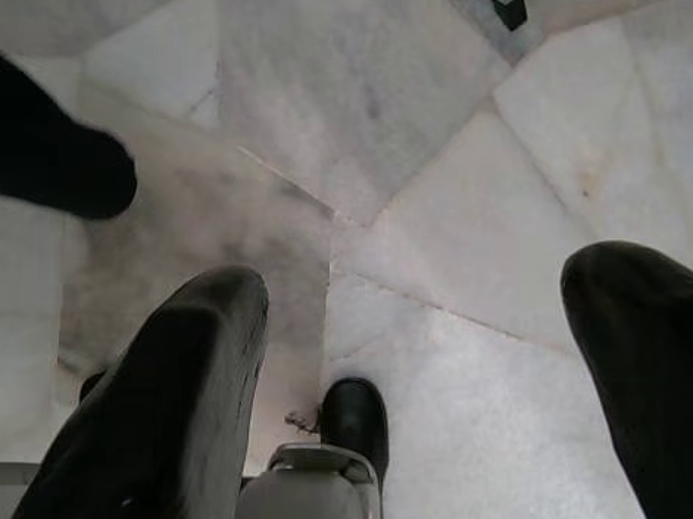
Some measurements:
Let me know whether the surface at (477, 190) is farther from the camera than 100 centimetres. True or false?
false
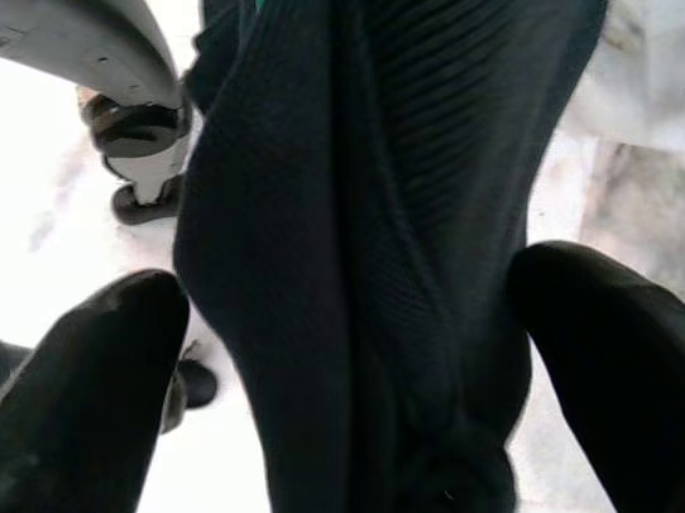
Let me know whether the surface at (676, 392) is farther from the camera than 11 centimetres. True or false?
false
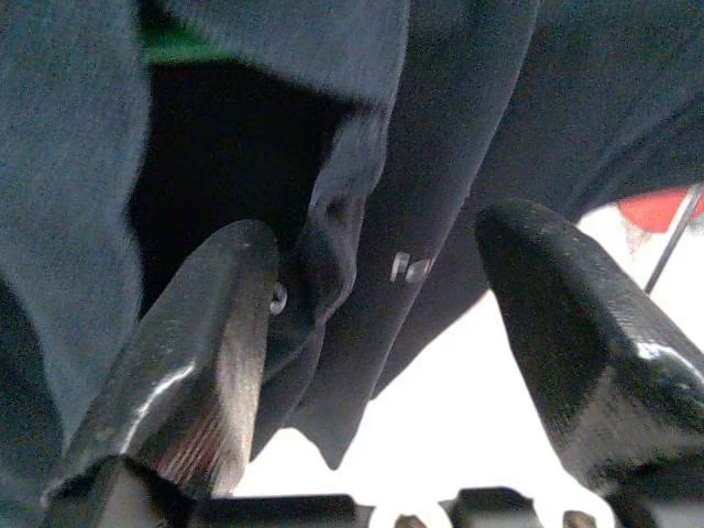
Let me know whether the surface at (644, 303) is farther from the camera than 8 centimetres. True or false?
false
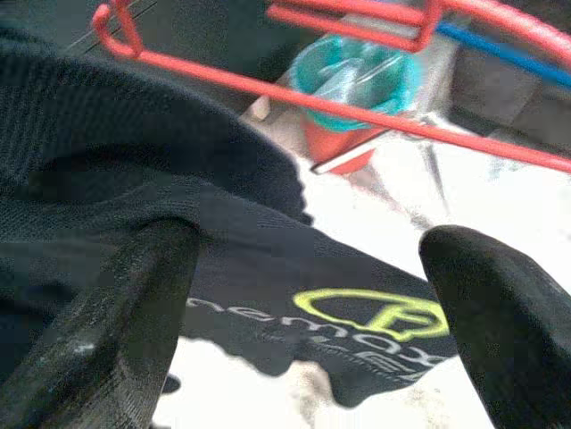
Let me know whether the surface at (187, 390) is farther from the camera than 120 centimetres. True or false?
false
